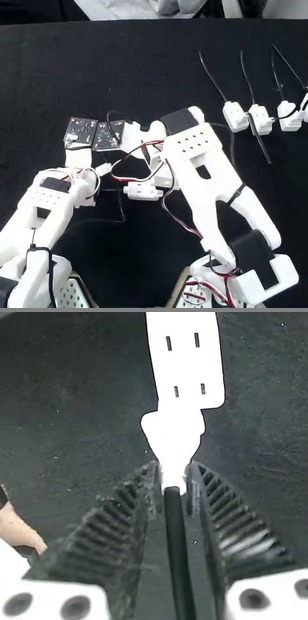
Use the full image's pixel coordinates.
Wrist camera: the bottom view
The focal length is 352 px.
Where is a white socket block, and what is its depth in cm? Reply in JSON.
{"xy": [183, 340], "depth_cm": 14.2}
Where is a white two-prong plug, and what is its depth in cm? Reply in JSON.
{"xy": [174, 437], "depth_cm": 13.8}
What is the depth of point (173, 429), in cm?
13.9
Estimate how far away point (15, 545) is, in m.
0.228
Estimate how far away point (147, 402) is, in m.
0.181
